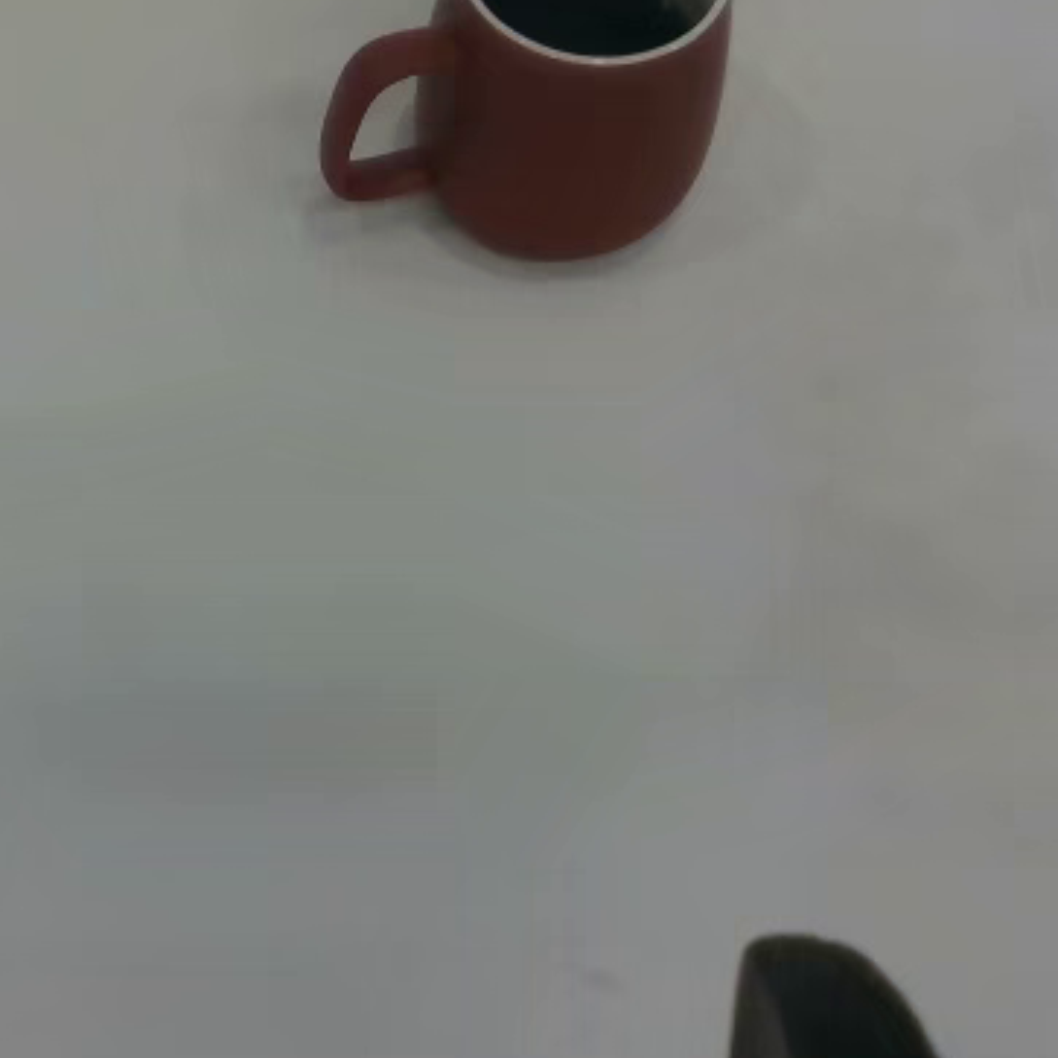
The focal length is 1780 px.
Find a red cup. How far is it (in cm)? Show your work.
Pixel: (555, 153)
Opposite edges: (333, 97), (718, 97)
Size in pixels = 718 - 333 = 385 px
Real size ≈ 11.4 cm
Depth = focal length * real size / size in pixels = 1780 * 11.4 / 385 = 52.7 cm
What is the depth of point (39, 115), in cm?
61.0
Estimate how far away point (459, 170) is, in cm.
56.2
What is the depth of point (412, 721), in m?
0.51
